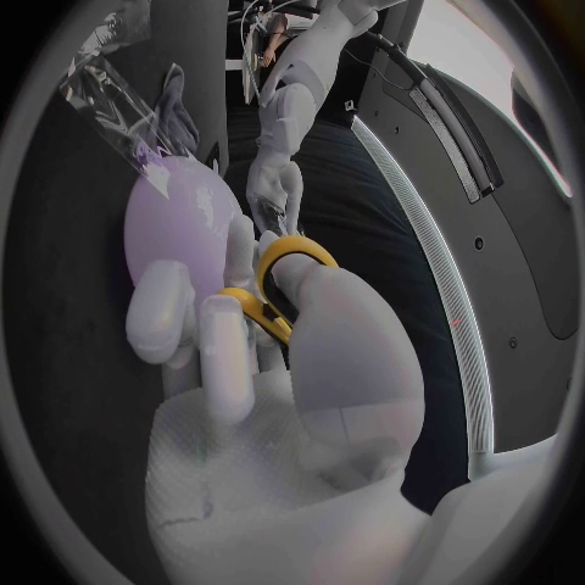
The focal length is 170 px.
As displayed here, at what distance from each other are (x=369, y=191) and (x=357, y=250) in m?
0.728

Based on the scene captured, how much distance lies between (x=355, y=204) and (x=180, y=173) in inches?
54.58

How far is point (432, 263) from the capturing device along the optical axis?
1104mm

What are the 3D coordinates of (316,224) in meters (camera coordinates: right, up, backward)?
(0.188, 0.355, -1.045)

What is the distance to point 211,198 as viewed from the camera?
14.6 cm

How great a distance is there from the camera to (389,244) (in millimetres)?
1134

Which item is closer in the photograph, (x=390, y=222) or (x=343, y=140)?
(x=390, y=222)

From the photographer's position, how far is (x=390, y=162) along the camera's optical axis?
145.0cm

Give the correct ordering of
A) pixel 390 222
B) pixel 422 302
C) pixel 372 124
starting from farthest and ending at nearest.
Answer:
pixel 372 124
pixel 390 222
pixel 422 302

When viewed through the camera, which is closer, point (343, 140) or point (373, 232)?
point (373, 232)

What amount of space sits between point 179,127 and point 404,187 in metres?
1.911

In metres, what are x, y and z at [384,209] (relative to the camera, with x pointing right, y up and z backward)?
(0.906, 0.621, -1.311)

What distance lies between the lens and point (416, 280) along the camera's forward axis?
104.5 cm

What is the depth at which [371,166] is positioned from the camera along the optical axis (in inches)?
64.17

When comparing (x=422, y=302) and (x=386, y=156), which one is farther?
(x=386, y=156)

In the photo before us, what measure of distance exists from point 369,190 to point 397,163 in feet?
1.745

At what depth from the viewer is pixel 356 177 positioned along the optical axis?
1.428m

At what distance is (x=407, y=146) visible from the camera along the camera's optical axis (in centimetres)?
120.4

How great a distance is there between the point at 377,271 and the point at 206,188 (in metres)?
1.093

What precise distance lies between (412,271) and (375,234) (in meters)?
0.381

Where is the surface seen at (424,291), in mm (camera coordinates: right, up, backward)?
(1064, -1, -1017)

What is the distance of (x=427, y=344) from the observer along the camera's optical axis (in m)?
0.847

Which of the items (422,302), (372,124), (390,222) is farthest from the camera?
(372,124)
